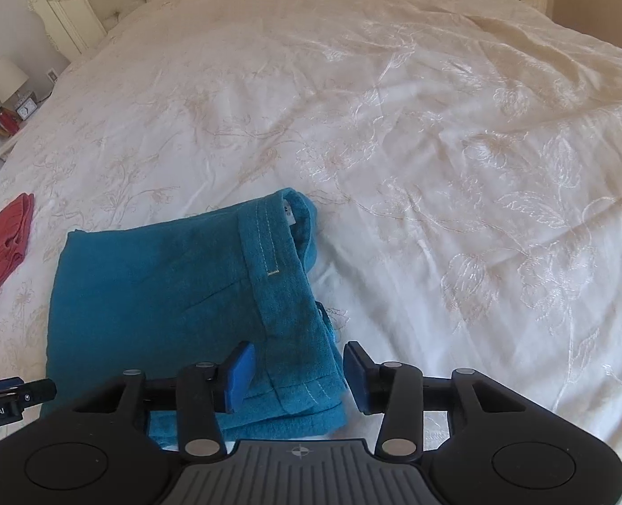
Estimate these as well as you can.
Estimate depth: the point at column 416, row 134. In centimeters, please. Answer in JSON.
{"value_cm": 33.9}
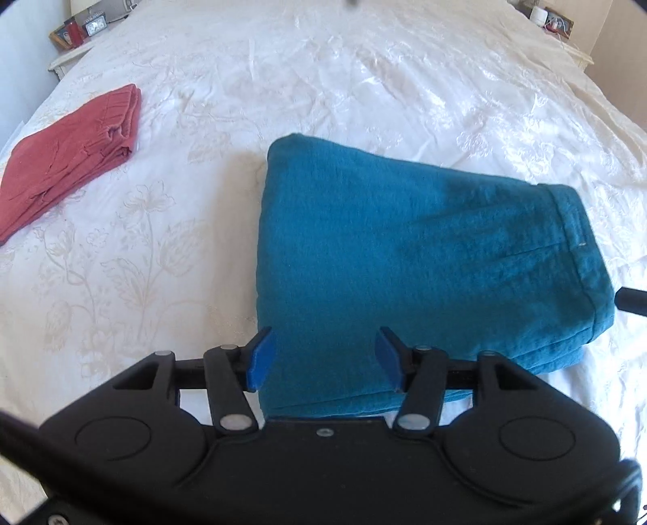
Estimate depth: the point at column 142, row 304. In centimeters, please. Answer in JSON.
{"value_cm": 23.1}
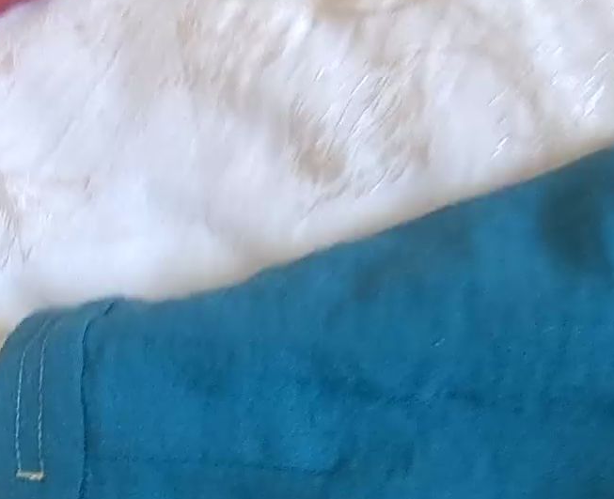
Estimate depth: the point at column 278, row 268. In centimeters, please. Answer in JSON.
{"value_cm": 21.1}
